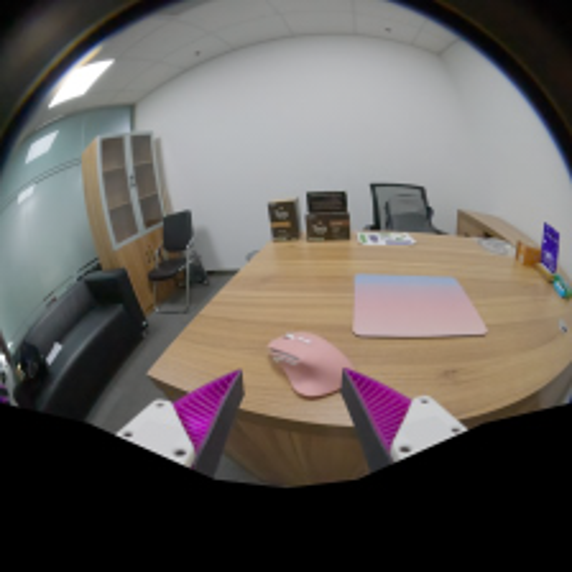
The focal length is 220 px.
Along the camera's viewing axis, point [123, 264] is 159 cm out.
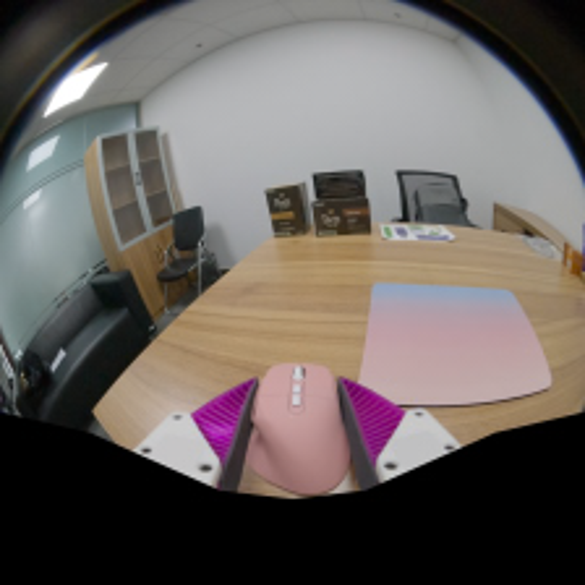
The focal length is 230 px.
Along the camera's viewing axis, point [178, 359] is 27 cm out.
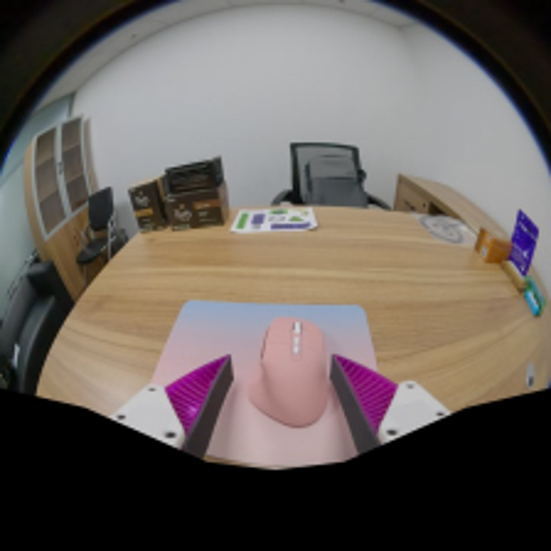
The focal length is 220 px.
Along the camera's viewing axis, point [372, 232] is 47 cm out.
